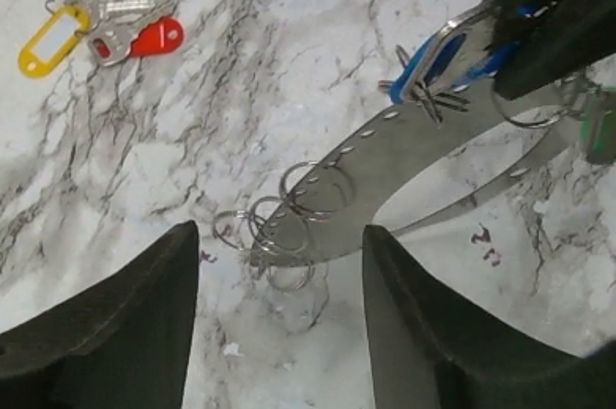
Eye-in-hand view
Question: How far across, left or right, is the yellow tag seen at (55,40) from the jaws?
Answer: 0.135 m left

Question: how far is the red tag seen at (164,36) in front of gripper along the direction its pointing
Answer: 0.194 m

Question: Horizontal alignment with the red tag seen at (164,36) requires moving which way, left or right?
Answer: left

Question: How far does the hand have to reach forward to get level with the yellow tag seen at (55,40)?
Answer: 0.194 m

